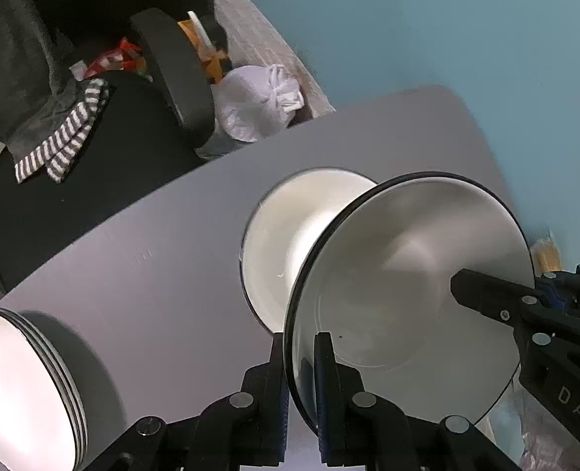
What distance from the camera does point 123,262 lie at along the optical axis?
0.229 metres

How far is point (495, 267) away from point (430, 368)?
0.193 feet

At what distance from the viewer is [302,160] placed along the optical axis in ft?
0.860

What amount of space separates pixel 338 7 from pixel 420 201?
17.97 inches

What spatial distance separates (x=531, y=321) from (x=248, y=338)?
0.665 ft

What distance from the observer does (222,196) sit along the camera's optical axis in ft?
0.814

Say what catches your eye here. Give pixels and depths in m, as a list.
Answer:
- bowl (405, 285): 0.141 m

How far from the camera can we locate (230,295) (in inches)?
9.39

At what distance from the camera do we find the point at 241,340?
0.235 metres

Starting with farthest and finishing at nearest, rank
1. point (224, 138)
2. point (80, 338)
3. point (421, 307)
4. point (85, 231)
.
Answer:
1. point (224, 138)
2. point (85, 231)
3. point (80, 338)
4. point (421, 307)

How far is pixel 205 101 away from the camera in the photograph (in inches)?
12.77

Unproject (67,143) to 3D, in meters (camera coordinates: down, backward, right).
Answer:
(-0.179, -0.431, -0.406)

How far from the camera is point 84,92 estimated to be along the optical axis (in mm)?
428

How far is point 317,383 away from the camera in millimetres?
87

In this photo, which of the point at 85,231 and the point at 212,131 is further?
the point at 85,231

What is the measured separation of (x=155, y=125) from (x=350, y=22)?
361 mm

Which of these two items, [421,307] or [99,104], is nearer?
[421,307]

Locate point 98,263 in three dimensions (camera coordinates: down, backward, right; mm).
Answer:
(20, -225, -165)
